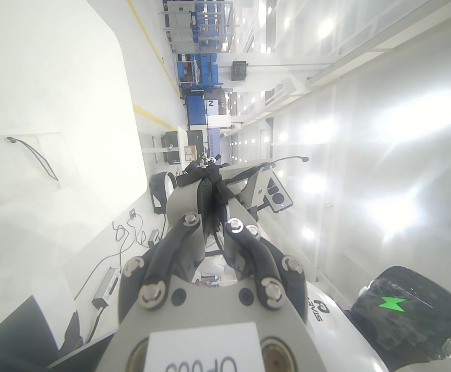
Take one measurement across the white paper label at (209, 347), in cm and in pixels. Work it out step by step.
Actual span ~ 3.7 cm
Edges: (148, 347), (260, 347)
Apparent span = 260 - 148 = 112 px
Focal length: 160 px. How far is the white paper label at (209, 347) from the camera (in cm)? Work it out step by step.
Depth = focal length * actual span / apparent span = 160 * 3.7 / 112 = 5.3 cm
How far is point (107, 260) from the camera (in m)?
1.34
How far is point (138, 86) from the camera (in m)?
2.30
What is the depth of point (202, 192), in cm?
12.6
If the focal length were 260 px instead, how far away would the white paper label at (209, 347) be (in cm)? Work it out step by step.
Depth = focal length * actual span / apparent span = 260 * 3.7 / 112 = 8.6 cm
